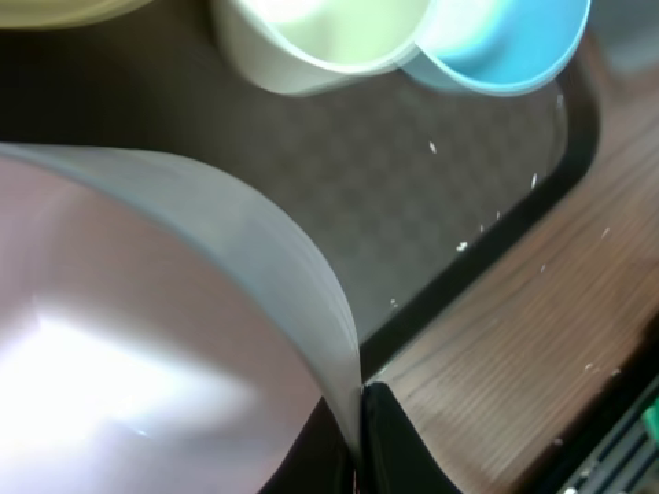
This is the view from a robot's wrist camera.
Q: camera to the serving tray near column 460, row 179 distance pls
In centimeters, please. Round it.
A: 25cm
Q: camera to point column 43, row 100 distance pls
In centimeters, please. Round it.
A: 19cm
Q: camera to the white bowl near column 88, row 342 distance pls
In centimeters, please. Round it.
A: 14cm
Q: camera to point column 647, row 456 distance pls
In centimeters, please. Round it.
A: 30cm
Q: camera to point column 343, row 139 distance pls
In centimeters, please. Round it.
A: 23cm
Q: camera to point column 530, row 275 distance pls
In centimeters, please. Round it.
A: 27cm
